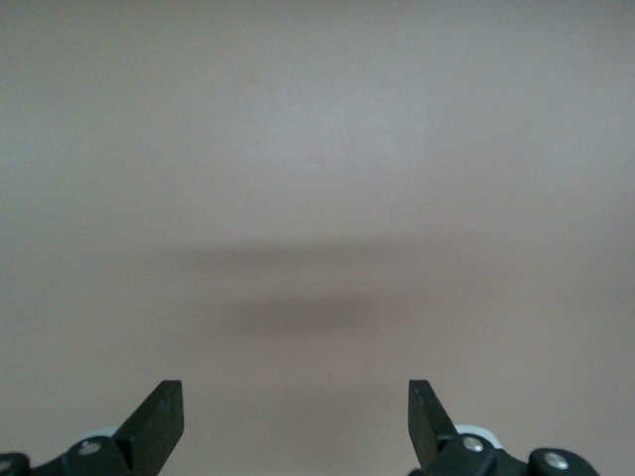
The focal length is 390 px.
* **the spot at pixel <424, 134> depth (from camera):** 0.492 m
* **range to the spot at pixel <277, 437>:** 0.551 m
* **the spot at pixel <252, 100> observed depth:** 0.480 m
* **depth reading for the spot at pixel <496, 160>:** 0.499 m
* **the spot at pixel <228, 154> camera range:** 0.490 m
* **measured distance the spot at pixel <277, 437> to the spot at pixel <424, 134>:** 0.467 m
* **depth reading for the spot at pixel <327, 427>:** 0.550 m
